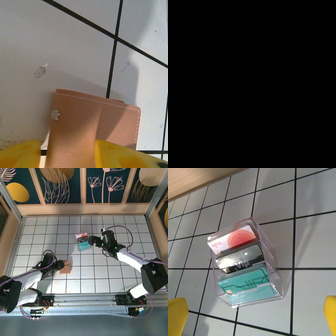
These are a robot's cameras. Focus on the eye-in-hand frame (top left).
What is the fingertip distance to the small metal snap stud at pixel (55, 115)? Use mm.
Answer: The small metal snap stud at pixel (55, 115) lies roughly 23mm from the fingertips.
